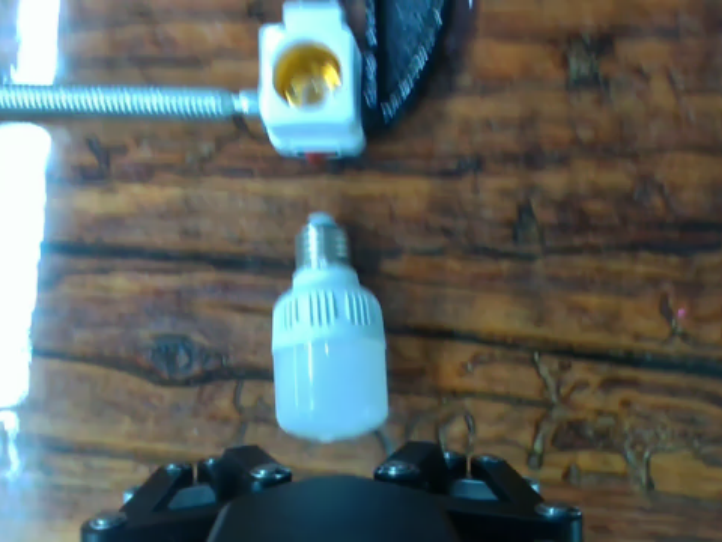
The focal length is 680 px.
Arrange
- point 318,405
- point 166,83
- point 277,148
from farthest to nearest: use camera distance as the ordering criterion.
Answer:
1. point 166,83
2. point 277,148
3. point 318,405

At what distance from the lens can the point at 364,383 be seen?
0.926 feet

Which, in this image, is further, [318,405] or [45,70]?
[45,70]

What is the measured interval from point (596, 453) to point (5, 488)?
28.8cm

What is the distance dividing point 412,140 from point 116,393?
190 mm

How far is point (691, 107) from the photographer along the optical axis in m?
0.315

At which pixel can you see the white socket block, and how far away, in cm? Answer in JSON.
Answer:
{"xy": [309, 80], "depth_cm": 29.7}

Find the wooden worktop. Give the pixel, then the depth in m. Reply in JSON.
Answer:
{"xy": [643, 271], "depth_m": 0.318}

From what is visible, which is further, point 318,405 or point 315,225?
point 315,225

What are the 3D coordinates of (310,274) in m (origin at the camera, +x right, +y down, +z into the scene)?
(-0.022, 0.002, 0.296)

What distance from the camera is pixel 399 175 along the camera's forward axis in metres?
0.324

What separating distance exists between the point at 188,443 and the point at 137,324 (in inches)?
2.49

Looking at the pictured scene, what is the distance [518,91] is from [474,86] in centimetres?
2.0

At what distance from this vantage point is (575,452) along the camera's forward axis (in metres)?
0.321

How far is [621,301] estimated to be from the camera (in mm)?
319

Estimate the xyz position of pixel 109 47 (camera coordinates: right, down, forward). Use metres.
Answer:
(-0.124, -0.110, 0.331)

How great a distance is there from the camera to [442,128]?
323 mm

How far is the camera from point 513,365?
1.058ft

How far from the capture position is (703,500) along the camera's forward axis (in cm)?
31.8
